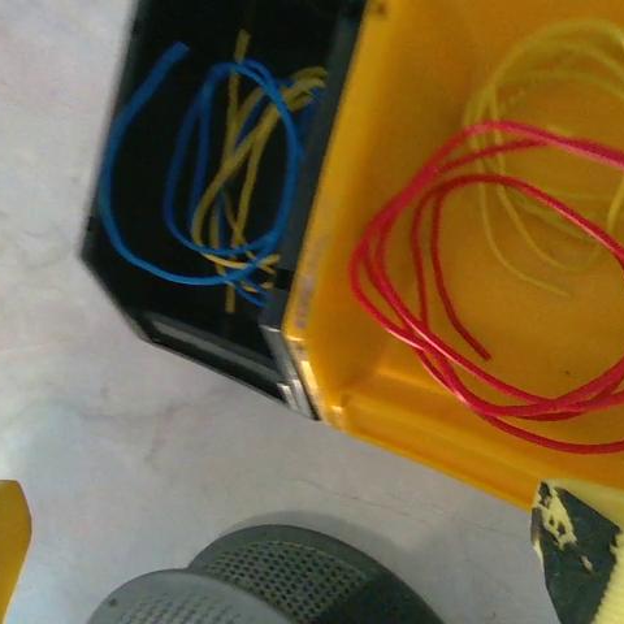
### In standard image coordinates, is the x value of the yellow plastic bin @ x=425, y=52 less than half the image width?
No

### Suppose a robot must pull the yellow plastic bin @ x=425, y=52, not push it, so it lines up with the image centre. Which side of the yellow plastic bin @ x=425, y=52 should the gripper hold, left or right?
Left

